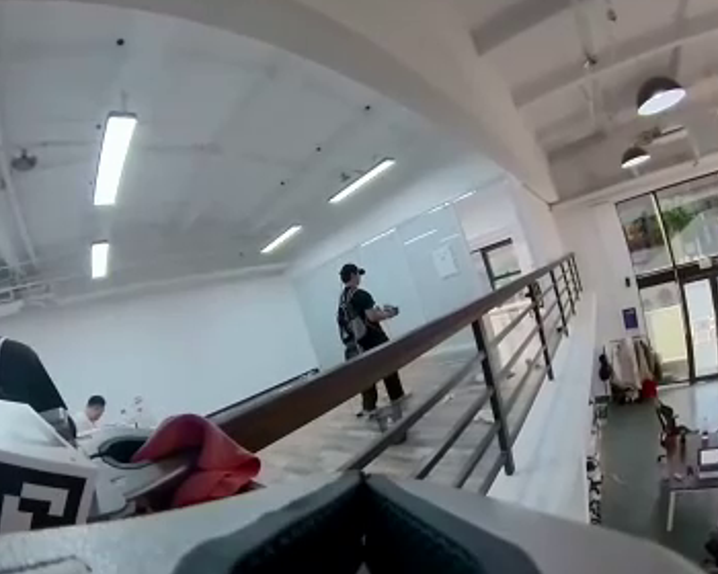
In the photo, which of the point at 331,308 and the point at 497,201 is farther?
the point at 331,308

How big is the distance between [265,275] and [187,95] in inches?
182.33

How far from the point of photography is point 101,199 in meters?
2.31

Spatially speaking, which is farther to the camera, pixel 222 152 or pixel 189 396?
pixel 189 396

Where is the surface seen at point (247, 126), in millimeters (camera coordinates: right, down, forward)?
(-1369, -2009, 3572)

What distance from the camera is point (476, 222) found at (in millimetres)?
4847

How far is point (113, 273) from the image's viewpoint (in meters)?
4.64

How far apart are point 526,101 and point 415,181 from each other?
212.6 cm

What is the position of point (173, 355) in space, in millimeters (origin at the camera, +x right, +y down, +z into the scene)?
(-3531, 1231, 5286)

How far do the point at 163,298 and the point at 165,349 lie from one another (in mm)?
983

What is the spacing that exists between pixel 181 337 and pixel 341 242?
364.5 cm

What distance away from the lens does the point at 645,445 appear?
11.929 feet

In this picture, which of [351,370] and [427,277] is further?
[427,277]

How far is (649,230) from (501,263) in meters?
3.52

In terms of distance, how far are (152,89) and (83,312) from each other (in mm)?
4116

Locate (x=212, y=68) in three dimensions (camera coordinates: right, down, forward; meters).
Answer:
(-1.380, -2.106, 2.541)

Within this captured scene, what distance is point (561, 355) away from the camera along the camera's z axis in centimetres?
267.8

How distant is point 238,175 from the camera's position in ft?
14.97

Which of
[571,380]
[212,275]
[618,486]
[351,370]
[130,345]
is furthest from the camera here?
[212,275]

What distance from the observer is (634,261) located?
17.588ft

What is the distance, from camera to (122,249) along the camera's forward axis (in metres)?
4.72

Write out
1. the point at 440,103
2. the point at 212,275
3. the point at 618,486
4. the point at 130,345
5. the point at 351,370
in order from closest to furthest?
the point at 351,370
the point at 440,103
the point at 618,486
the point at 130,345
the point at 212,275

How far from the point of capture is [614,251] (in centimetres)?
554.0
